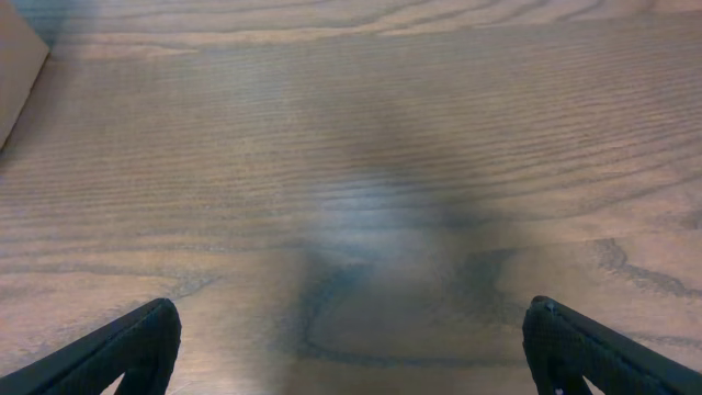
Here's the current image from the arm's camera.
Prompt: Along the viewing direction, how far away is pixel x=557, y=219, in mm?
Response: 199 mm

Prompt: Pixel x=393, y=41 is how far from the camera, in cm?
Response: 27.4 cm

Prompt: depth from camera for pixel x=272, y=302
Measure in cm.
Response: 18.2 cm

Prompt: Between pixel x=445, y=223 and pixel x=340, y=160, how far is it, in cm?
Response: 7.4 cm

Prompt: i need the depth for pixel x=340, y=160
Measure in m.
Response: 0.222 m

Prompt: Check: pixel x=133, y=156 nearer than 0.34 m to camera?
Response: yes

